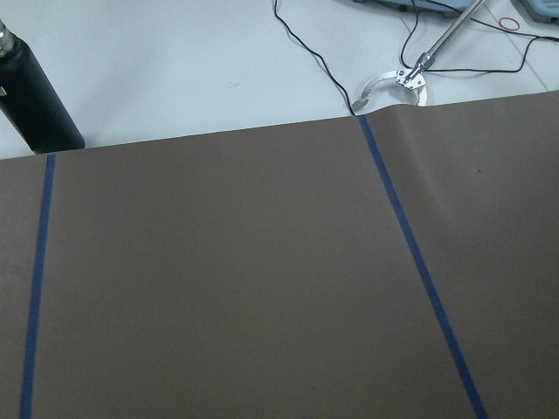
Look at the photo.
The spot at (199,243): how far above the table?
0 millimetres.
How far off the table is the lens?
405 millimetres.
